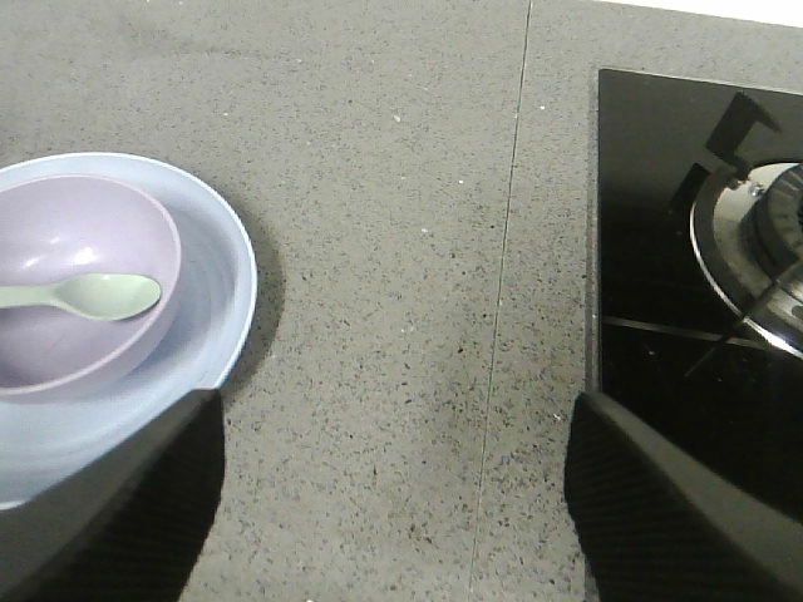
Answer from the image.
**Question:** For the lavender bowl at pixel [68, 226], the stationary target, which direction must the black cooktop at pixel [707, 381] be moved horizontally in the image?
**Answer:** Left.

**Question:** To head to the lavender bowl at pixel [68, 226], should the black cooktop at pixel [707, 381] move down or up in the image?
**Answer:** Up.

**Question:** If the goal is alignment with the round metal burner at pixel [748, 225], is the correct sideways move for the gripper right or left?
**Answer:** Right.

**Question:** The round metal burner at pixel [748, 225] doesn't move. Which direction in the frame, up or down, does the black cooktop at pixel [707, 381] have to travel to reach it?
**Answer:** Up.

